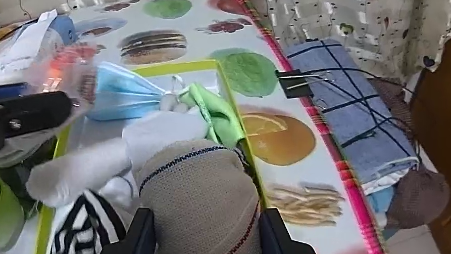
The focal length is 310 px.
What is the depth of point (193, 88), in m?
0.245
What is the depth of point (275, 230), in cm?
10.0
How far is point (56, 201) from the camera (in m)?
0.170
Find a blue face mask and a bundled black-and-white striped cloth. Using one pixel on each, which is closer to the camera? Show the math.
Blue face mask: pixel (126, 95), depth: about 28.1 cm
Bundled black-and-white striped cloth: pixel (92, 223), depth: about 15.2 cm
Comparison: 15.2 < 28.1
Closer to the camera: bundled black-and-white striped cloth
